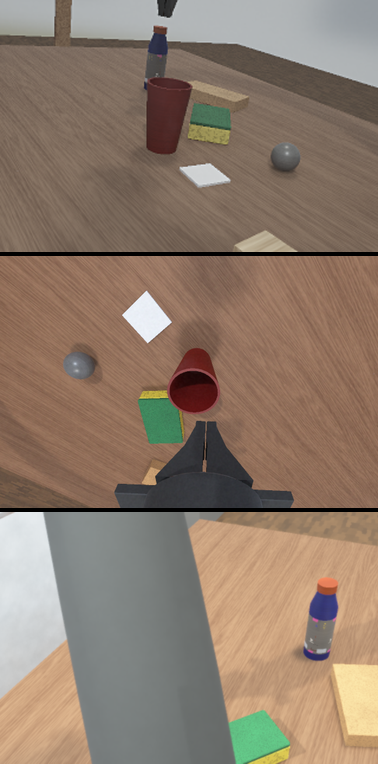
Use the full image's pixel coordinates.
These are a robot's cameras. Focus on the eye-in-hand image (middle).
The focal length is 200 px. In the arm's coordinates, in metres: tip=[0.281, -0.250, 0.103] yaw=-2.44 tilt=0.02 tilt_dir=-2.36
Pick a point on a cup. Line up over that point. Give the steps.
Cup: at (194, 385)
Spot straight below the gripper: (206, 365)
Gap right in the image ≈ -0.017 m
Gap up in the image ≈ -0.045 m
Image right, in the arm's axes = (cos(yaw), sin(yaw)) = (cos(-2.44), sin(-2.44)) = (-0.764, -0.645)
Image up, in the arm's axes = (-sin(yaw), cos(yaw)) = (0.645, -0.764)
Move = gap right * image right + gap up * image up = -0.017 * (-0.764, -0.645) + (-0.045) * (0.645, -0.764) = (-0.016, 0.045) m
Target = tip + move = (0.281, -0.250) + (-0.016, 0.045) = (0.265, -0.205) m
Length of the move = sqrt((-0.016)^2 + 0.045^2) = 0.048 m
Already lined up (within 0.02 m)? 0.048 >= 0.02, so no
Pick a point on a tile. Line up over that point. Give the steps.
Tile: at (147, 317)
Spot straight below the gripper: (206, 365)
Gap right in the image ≈ -0.087 m
Gap up in the image ≈ 0.045 m
Image right, in the arm's axes = (cos(yaw), sin(yaw)) = (cos(-2.44), sin(-2.44)) = (-0.764, -0.645)
Image up, in the arm's axes = (-sin(yaw), cos(yaw)) = (0.645, -0.764)
Move = gap right * image right + gap up * image up = -0.087 * (-0.764, -0.645) + 0.045 * (0.645, -0.764) = (0.095, 0.022) m
Target = tip + move = (0.281, -0.250) + (0.095, 0.022) = (0.376, -0.228) m
Length of the move = sqrt(0.095^2 + 0.022^2) = 0.098 m
Already lined up (within 0.02 m)? 0.098 >= 0.02, so no
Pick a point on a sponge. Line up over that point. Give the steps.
Sponge: at (161, 417)
Spot straight below the gripper: (206, 365)
Gap right in the image ≈ -0.077 m
Gap up in the image ≈ -0.116 m
Image right, in the arm's axes = (cos(yaw), sin(yaw)) = (cos(-2.44), sin(-2.44)) = (-0.764, -0.645)
Image up, in the arm's axes = (-sin(yaw), cos(yaw)) = (0.645, -0.764)
Move = gap right * image right + gap up * image up = -0.077 * (-0.764, -0.645) + (-0.116) * (0.645, -0.764) = (-0.016, 0.138) m
Target = tip + move = (0.281, -0.250) + (-0.016, 0.138) = (0.265, -0.112) m
Length of the move = sqrt((-0.016)^2 + 0.138^2) = 0.139 m
Already lined up (within 0.02 m)? 0.139 >= 0.02, so no
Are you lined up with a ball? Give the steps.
Ball: at (79, 365)
Spot straight below the gripper: (206, 365)
Gap right in the image ≈ -0.188 m
Gap up in the image ≈ -0.018 m
Image right, in the arm's axes = (cos(yaw), sin(yaw)) = (cos(-2.44), sin(-2.44)) = (-0.764, -0.645)
Image up, in the arm's axes = (-sin(yaw), cos(yaw)) = (0.645, -0.764)
Move = gap right * image right + gap up * image up = -0.188 * (-0.764, -0.645) + (-0.018) * (0.645, -0.764) = (0.132, 0.135) m
Target = tip + move = (0.281, -0.250) + (0.132, 0.135) = (0.413, -0.115) m
Length of the move = sqrt(0.132^2 + 0.135^2) = 0.189 m
Lined up (within 0.02 m)? 0.189 >= 0.02, so no
